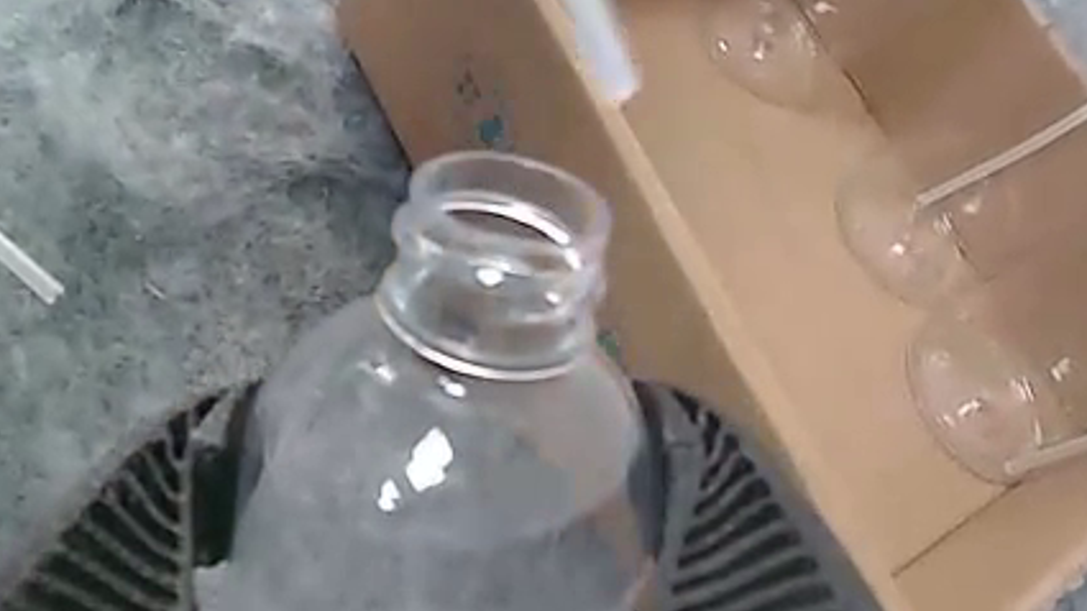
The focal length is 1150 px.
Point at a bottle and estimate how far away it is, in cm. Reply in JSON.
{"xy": [433, 576], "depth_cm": 9.7}
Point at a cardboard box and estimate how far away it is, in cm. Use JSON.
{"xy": [471, 85], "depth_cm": 21.2}
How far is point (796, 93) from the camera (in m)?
0.312
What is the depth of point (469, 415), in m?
0.098
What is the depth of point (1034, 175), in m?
0.288
